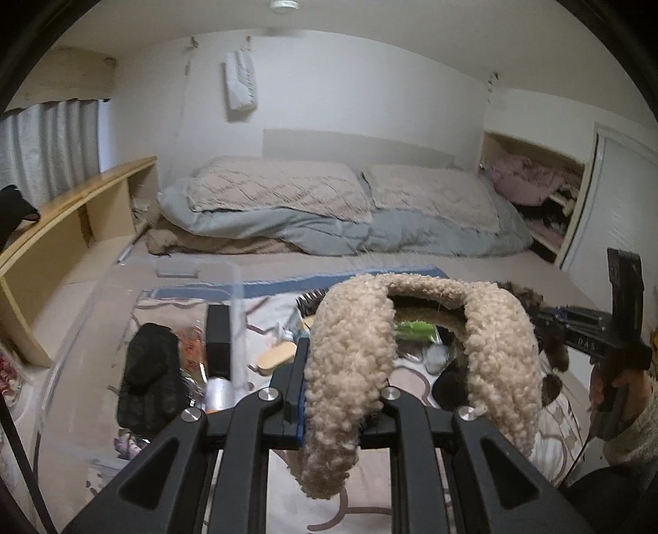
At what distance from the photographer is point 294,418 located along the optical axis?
0.234 feet

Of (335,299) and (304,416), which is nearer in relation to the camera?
(304,416)

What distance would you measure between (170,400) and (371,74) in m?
1.470

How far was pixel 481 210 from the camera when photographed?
101.1cm

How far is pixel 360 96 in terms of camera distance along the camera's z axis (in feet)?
3.352

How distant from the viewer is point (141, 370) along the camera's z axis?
0.296 metres

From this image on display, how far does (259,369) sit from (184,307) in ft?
0.856

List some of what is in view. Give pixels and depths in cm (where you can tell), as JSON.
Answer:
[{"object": "clear plastic bin", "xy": [237, 312]}, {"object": "cream fleece headband", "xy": [348, 356], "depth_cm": 7.9}]

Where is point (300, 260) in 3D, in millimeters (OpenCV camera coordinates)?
(-89, -69, 853)

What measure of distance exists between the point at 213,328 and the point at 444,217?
1.018 m

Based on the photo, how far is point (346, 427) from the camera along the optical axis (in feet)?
0.216

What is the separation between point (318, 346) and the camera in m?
0.088

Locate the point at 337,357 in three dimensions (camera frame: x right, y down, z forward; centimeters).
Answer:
(0.4, 2.5, 8.0)

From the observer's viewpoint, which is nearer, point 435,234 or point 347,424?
point 347,424

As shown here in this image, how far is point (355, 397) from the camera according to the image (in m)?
0.069

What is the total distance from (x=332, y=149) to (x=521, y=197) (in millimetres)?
1123

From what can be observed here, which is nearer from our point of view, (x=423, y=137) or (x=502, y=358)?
(x=502, y=358)

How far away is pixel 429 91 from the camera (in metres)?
1.045
